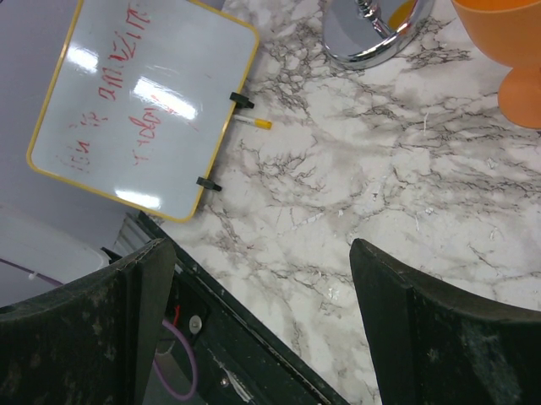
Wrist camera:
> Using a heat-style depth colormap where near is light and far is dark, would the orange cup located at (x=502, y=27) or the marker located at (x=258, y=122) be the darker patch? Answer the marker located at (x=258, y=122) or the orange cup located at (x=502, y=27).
The marker.
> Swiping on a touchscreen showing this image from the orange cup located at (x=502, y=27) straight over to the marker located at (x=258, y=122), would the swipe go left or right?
Left.
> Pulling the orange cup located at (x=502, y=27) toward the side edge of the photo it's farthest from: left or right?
Left.
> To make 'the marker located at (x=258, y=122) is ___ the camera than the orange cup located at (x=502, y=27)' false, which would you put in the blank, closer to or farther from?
Closer to.
